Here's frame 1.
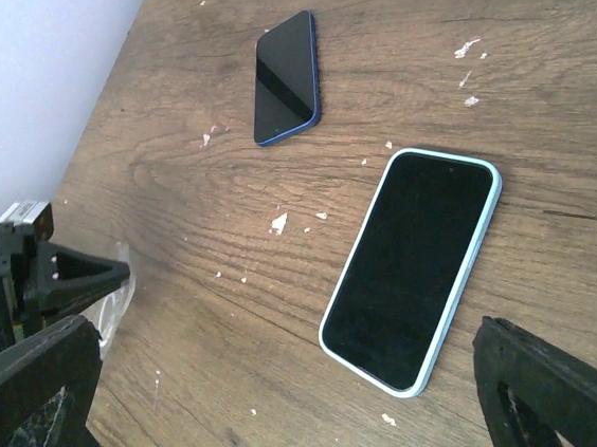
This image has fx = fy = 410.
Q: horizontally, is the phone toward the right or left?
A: Right
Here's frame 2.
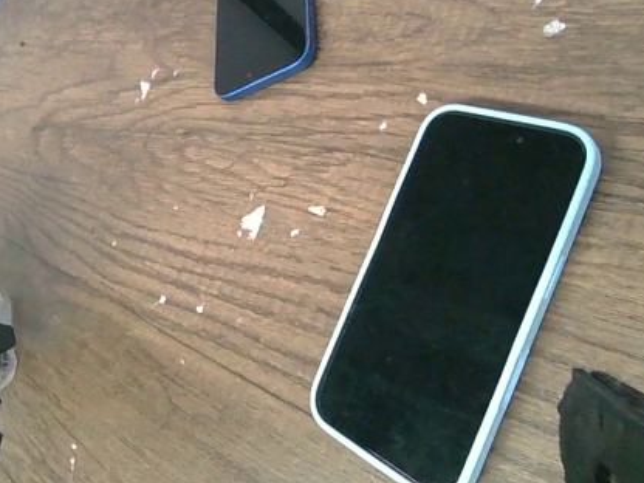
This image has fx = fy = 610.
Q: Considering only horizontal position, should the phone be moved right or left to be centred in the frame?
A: Left
